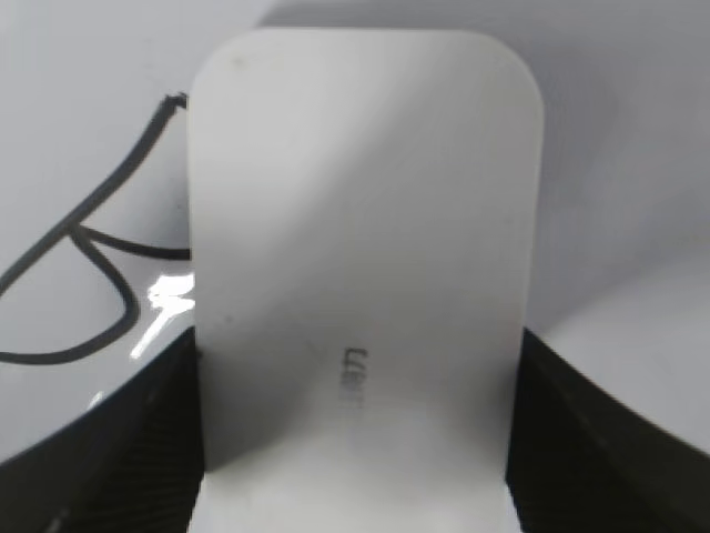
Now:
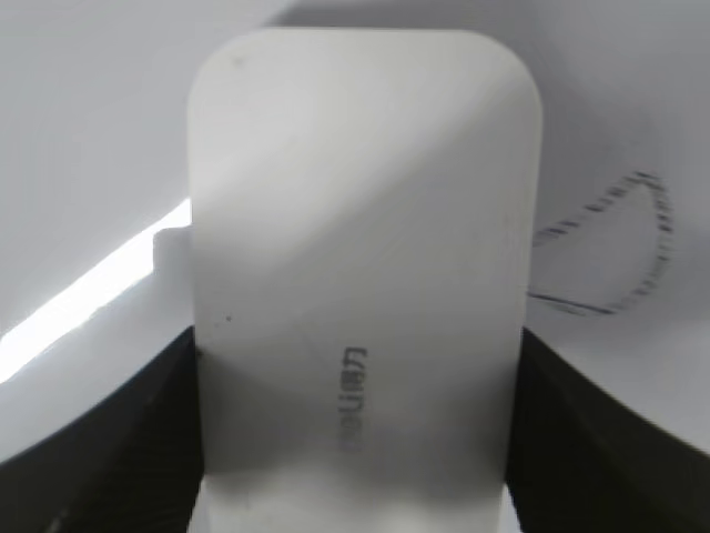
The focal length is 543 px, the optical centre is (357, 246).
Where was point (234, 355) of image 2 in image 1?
moved
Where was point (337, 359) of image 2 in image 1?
moved
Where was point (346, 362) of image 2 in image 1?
moved
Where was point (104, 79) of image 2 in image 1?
out of view
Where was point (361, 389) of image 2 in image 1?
moved
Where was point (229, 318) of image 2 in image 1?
moved
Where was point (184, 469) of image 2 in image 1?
on the gripper
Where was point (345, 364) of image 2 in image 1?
moved
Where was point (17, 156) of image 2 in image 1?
out of view
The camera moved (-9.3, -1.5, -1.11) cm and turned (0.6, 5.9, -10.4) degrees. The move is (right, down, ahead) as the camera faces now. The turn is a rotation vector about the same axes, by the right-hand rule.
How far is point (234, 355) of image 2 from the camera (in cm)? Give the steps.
Match in image 1: it moved, so can't triangulate
Depth by eye ≈ 10.1 cm
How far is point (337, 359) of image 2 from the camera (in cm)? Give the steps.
Match in image 1: it moved, so can't triangulate
Depth by eye ≈ 10.0 cm
